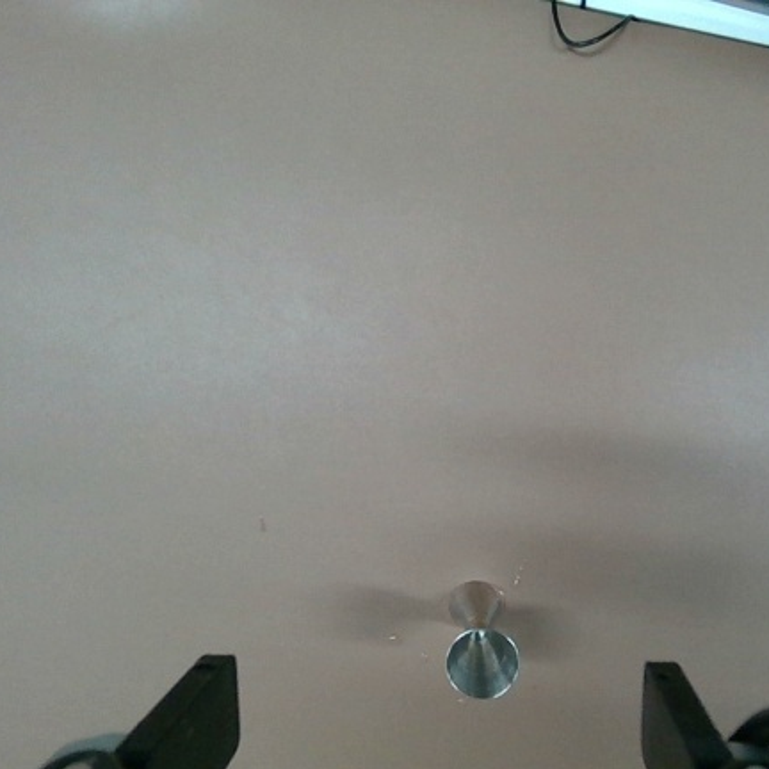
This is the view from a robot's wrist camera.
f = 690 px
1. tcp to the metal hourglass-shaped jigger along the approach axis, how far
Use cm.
29 centimeters
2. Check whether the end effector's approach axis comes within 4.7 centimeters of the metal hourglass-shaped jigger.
no
